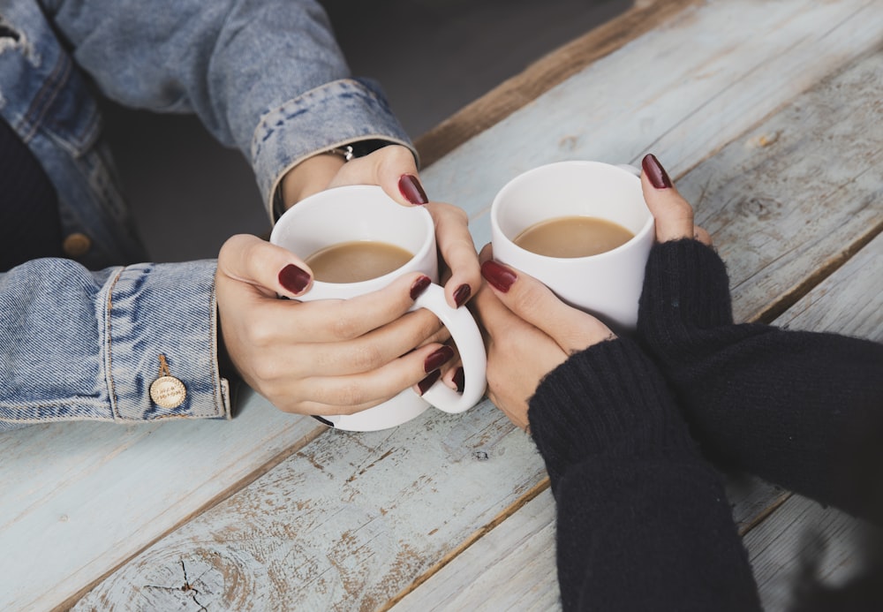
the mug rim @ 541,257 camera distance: 22 inches
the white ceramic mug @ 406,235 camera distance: 24 inches
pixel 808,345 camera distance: 22 inches
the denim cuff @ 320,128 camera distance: 28 inches
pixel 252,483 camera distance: 23 inches
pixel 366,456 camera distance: 23 inches
